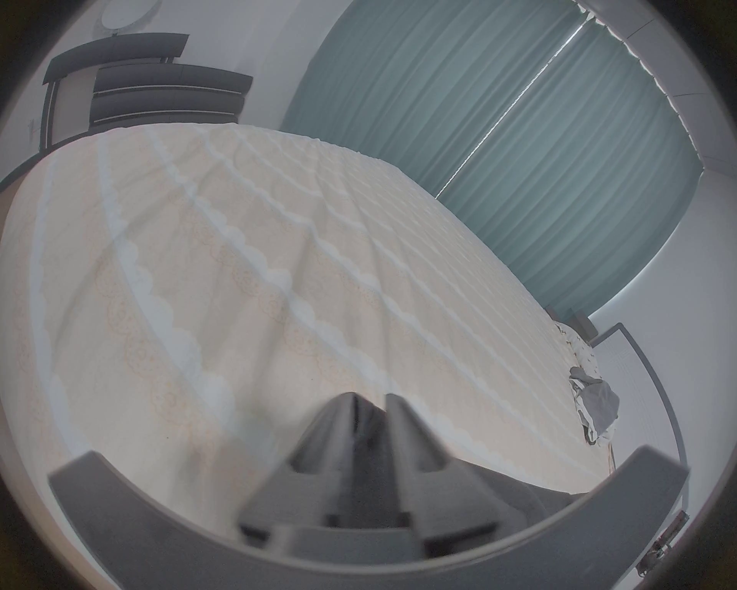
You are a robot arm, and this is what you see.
1. depth of point (531, 244)
(in meters) Format: JSON
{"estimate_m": 1.198}
2. depth of point (472, 164)
(in meters) Format: JSON
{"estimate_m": 1.136}
3. depth of point (490, 413)
(in meters) Format: JSON
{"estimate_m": 0.175}
4. depth of point (382, 147)
(in meters) Format: JSON
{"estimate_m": 1.353}
